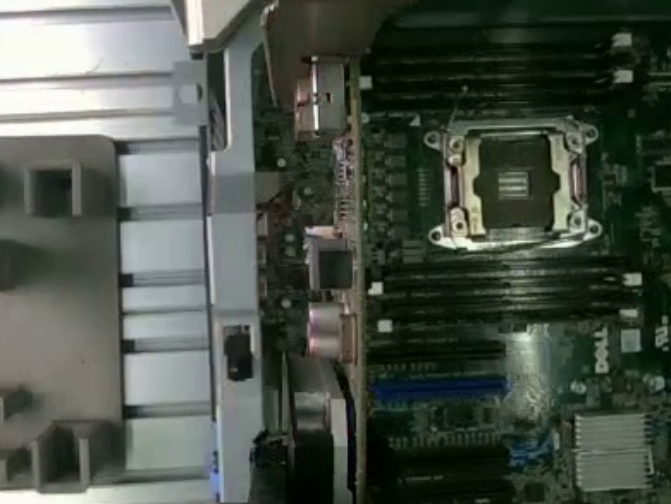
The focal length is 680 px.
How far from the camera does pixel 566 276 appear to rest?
0.405m

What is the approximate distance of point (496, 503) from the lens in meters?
0.403

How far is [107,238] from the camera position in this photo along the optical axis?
39.8 cm

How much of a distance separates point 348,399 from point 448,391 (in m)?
0.272

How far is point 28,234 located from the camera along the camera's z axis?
0.393m

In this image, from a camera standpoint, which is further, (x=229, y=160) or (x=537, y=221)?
(x=537, y=221)

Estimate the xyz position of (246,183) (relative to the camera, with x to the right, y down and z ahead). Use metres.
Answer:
(-0.033, -0.026, 0.251)

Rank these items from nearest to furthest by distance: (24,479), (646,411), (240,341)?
1. (240,341)
2. (24,479)
3. (646,411)

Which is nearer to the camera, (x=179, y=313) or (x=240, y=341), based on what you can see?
(x=240, y=341)

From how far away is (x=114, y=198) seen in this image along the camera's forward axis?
400mm

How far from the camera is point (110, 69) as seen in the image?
40.1 centimetres

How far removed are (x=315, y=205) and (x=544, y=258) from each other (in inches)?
5.40

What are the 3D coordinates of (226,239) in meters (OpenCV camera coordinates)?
(-0.039, -0.004, 0.241)

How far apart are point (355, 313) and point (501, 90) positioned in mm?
291

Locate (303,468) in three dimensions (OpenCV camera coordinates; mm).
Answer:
(-6, 43, 132)

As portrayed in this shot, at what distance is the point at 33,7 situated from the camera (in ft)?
1.299

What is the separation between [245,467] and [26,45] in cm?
29.7

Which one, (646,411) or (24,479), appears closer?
(24,479)

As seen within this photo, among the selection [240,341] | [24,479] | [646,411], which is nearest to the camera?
[240,341]

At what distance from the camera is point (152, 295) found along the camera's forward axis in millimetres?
405

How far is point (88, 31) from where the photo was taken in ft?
1.309

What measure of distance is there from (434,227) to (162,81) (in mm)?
184
